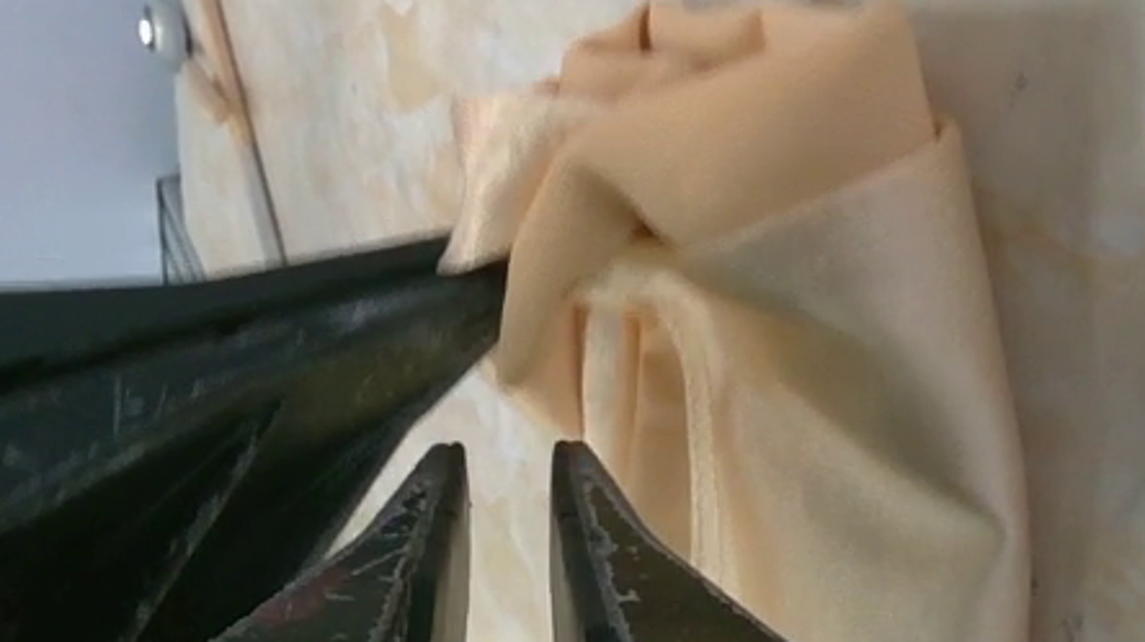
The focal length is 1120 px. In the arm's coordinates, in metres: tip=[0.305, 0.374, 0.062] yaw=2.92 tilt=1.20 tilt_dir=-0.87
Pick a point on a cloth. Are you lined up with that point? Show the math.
Cloth: at (718, 186)
Where the gripper would land, going straight down: (510, 465)
Error right in the image: about 0.029 m
Error up in the image: about 0.040 m
Image right, in the arm's axes = (cos(yaw), sin(yaw)) = (cos(2.92), sin(2.92)) = (-0.976, 0.220)
Image up, in the arm's axes = (-sin(yaw), cos(yaw)) = (-0.220, -0.976)
Move = error right * image right + error up * image up = 0.029 * (-0.976, 0.220) + 0.040 * (-0.220, -0.976) = (-0.037, -0.033) m
Goal = tip + move = (0.305, 0.374) + (-0.037, -0.033) = (0.268, 0.341) m
Distance to move = sqrt((-0.037)^2 + (-0.033)^2) = 0.050 m
Lined up (within 0.02 m)? 0.050 >= 0.02, so no
